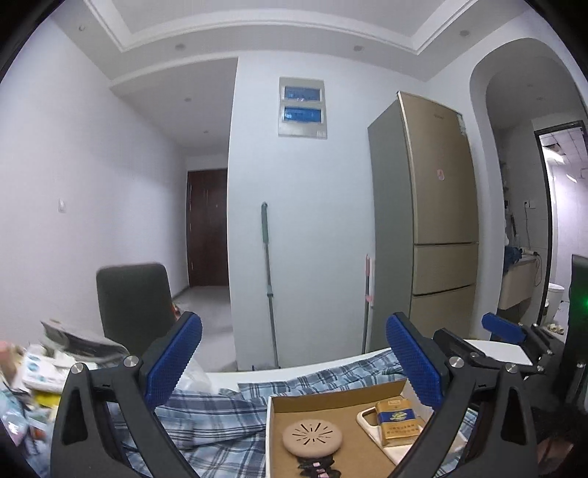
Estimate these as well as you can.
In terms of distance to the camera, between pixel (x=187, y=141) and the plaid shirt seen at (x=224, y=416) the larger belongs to pixel (x=187, y=141).
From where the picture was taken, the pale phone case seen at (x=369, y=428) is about 0.23 m away.
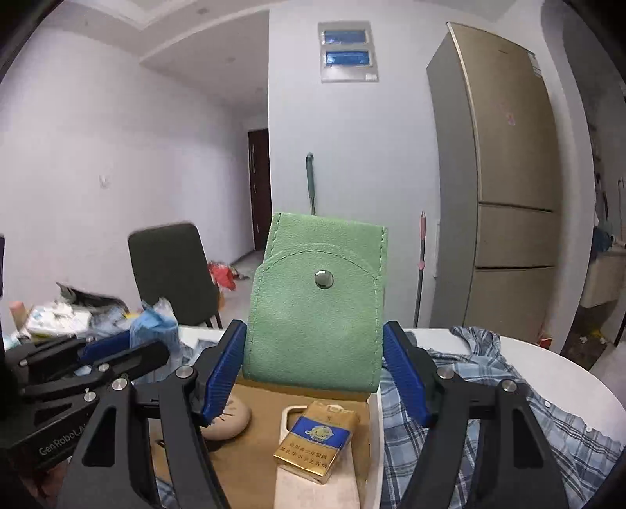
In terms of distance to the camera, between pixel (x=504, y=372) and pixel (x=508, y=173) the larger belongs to pixel (x=508, y=173).
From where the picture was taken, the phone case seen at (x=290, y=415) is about 0.24 m away.
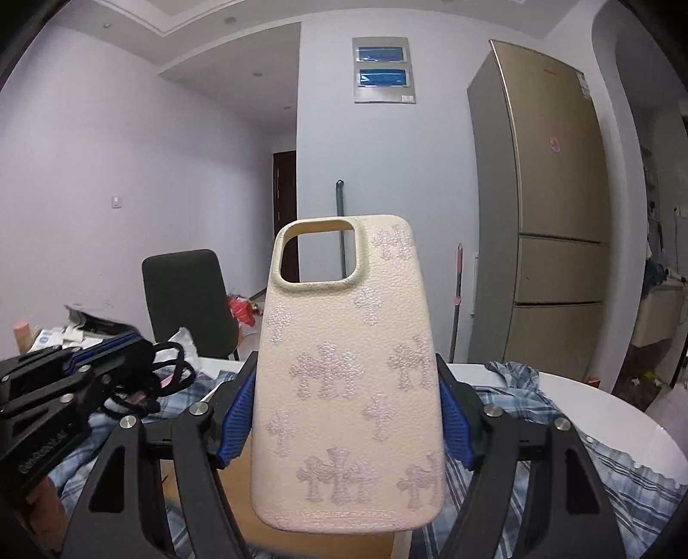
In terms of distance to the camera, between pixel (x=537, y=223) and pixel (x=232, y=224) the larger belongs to pixel (x=232, y=224).
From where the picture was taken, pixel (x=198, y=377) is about 0.34 m away.
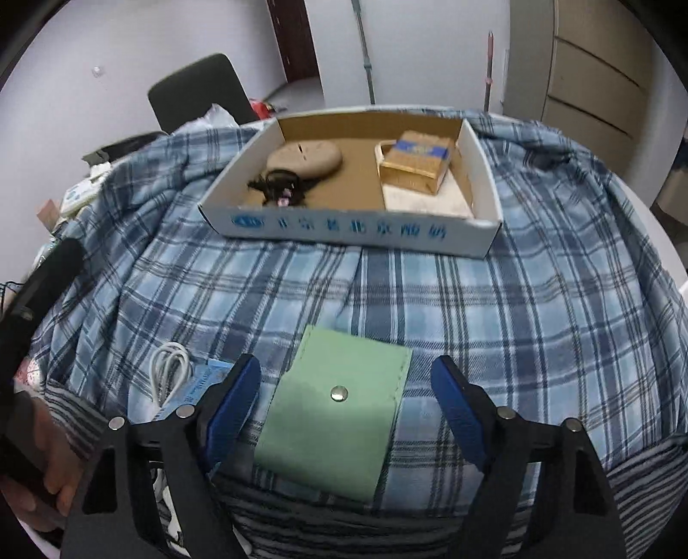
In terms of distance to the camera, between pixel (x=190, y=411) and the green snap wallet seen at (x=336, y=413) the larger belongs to the green snap wallet seen at (x=336, y=413).
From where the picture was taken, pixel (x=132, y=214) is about 0.27 m away.
